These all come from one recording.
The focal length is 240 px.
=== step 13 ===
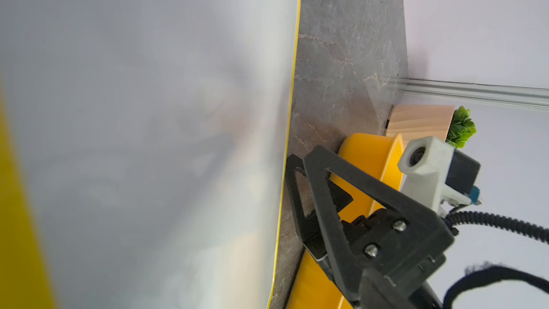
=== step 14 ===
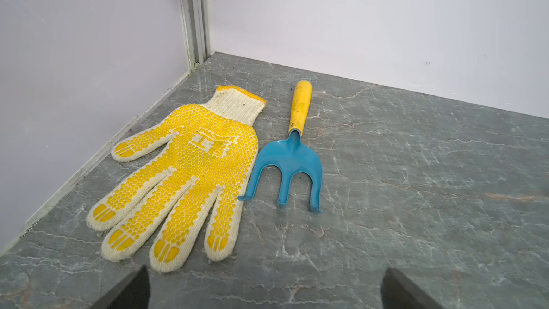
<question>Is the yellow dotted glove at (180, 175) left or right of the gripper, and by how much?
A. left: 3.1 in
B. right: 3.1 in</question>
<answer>A</answer>
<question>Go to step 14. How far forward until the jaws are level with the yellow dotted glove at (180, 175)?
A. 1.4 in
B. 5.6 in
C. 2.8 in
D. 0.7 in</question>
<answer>B</answer>
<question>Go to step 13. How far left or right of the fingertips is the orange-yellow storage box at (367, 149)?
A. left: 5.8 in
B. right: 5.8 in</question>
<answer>B</answer>
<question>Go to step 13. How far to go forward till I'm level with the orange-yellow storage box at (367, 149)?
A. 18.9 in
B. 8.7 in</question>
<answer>B</answer>
